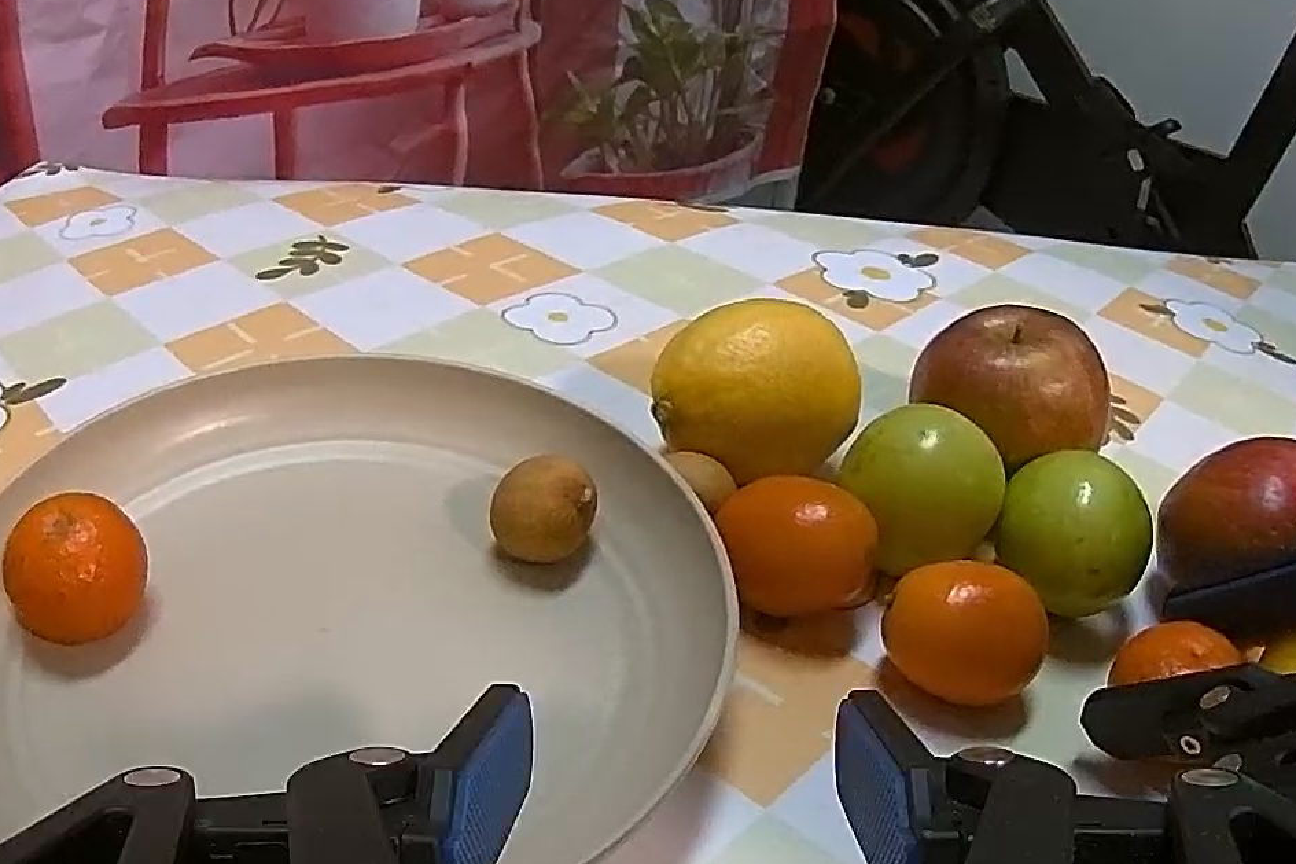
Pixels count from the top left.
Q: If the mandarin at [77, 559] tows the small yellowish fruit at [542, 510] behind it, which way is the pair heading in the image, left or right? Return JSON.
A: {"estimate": "left"}
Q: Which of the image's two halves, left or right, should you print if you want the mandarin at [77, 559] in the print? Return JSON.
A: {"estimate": "left"}
